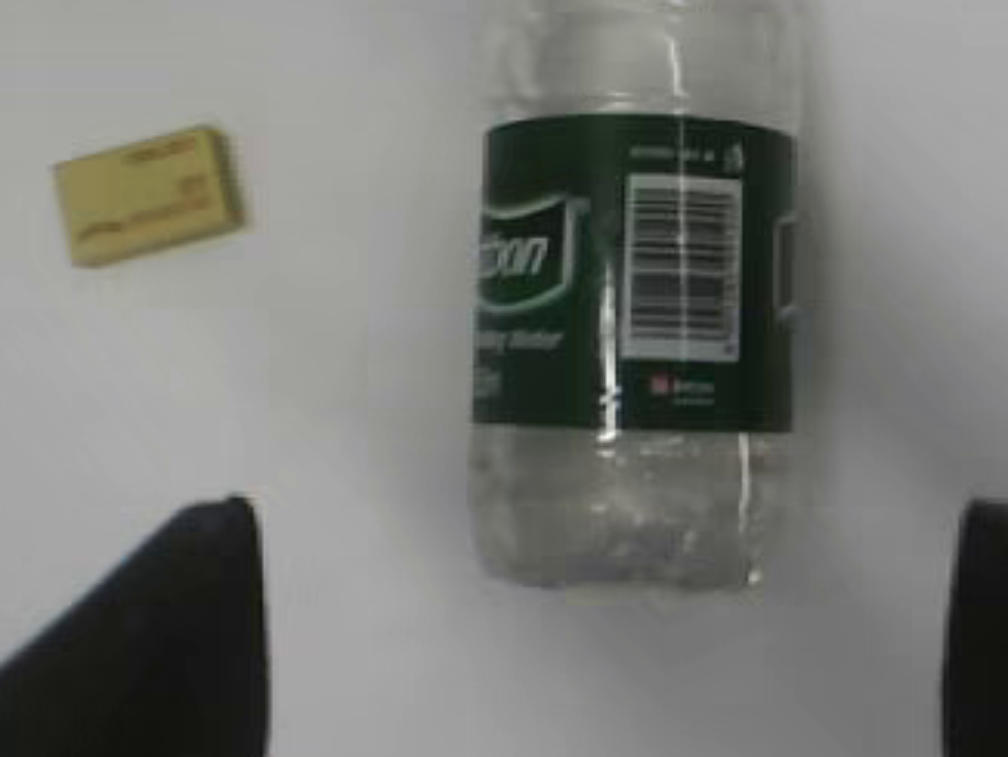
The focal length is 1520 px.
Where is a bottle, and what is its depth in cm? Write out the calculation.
Location: (632, 443)
Edges: (492, 118), (795, 126)
Size in the image = sqrt((795 - 492)**2 + (126 - 118)**2) = 303 px
True size ~ 5.5 cm
Distance from the camera = focal length * true size / size in the image = 1520 * 5.5 / 303 = 27.6 cm
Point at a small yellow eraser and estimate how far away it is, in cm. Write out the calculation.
Location: (149, 196)
Edges: (65, 219), (229, 175)
Size in the image = sqrt((229 - 65)**2 + (219 - 175)**2) = 170 px
True size ~ 3.4 cm
Distance from the camera = focal length * true size / size in the image = 1520 * 3.4 / 170 = 30.4 cm
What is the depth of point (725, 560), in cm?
26.0
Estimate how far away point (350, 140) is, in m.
0.318
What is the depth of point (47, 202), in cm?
31.8
